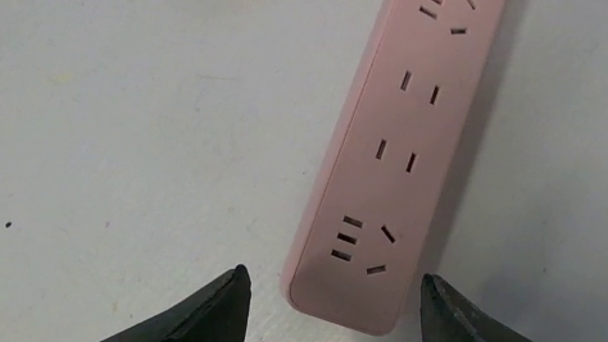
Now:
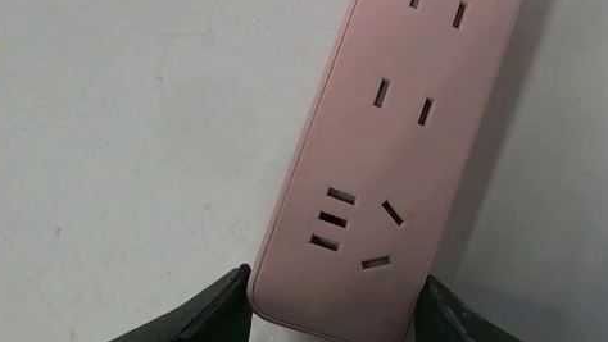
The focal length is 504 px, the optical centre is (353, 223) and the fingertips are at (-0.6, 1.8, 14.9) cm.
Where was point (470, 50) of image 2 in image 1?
[441, 119]
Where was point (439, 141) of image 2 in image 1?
[420, 183]
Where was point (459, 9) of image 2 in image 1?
[434, 91]
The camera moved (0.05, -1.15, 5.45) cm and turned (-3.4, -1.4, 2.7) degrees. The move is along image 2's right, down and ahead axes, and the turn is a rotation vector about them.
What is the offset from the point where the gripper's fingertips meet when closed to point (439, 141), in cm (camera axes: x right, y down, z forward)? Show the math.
Same point in image 1: (420, 183)
Lens distortion: small
Corrected for the turn = (420, 183) rotated by (3.4, 1.4, -2.7) degrees = (430, 149)
Parallax in x = 430 − 439 = -9 px, too small to triangulate
Depth ≈ 13.4 cm
Right of the camera = (x − centre x) × depth / focal length = (439 − 353) × 13.4 / 504 = 2.3 cm
Down from the camera = (y − centre y) × depth / focal length = (141 − 223) × 13.4 / 504 = -2.2 cm
Offset = (right, down, depth) − fingertips = (2.3, -2.2, 13.4) − (-0.6, 1.8, 14.9) = (2.9, -4.0, -1.5) cm
Between the fingers? no
